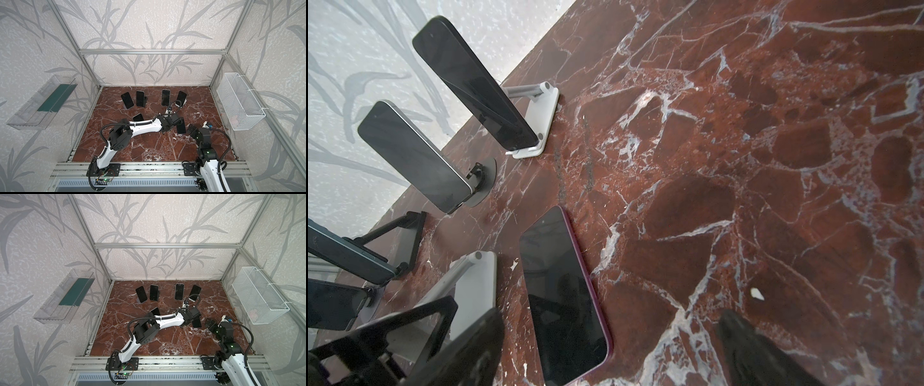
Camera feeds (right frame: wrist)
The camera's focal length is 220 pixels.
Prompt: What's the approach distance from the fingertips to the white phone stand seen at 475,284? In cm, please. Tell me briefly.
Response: Approximately 13.3cm.

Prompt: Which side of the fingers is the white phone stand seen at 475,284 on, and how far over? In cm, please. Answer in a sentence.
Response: That's 16.1cm left.

